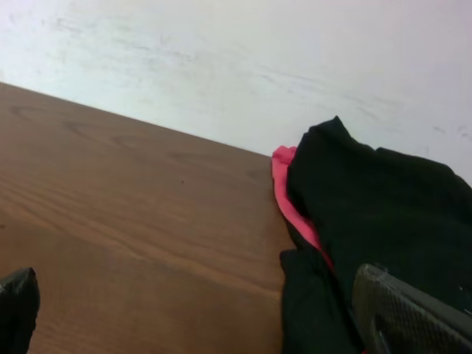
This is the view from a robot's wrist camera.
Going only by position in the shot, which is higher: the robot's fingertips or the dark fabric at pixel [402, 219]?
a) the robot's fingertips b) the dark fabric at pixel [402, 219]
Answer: b)
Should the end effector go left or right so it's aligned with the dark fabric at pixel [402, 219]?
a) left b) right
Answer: b)
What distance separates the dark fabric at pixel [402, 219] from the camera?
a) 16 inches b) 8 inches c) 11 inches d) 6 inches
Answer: a)
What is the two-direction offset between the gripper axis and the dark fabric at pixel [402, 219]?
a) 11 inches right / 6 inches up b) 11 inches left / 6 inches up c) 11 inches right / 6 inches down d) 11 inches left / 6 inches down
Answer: c)
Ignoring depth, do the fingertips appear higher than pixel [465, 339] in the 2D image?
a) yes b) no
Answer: a)
